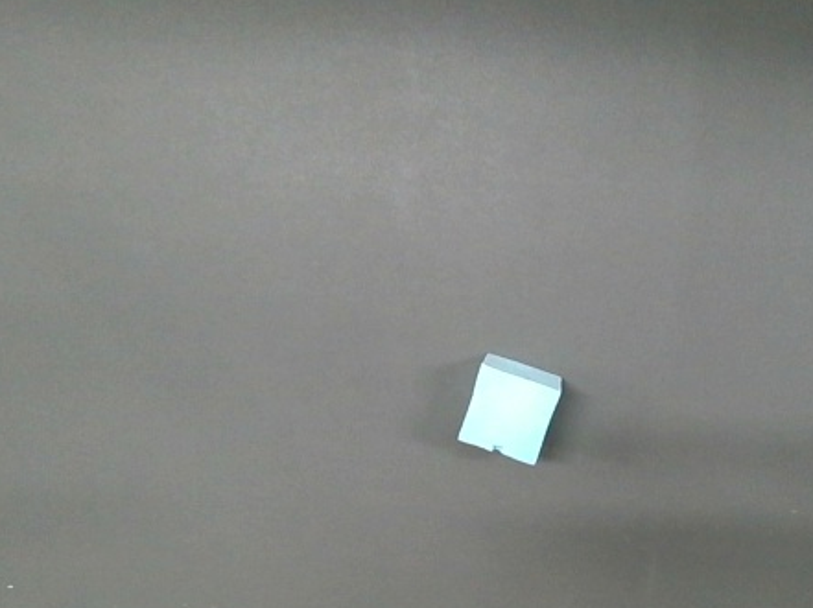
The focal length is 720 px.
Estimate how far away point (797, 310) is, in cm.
54.6
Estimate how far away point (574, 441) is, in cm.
57.8
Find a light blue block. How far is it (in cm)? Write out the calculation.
Pixel: (513, 400)
Edge pixels: (472, 396), (547, 421)
Apparent size = sqrt((547 - 472)^2 + (421 - 396)^2) = 79 px
True size: about 5.8 cm
Distance from the camera = focal length * true size / apparent size = 720 * 5.8 / 79 = 52.9 cm
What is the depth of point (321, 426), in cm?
58.7
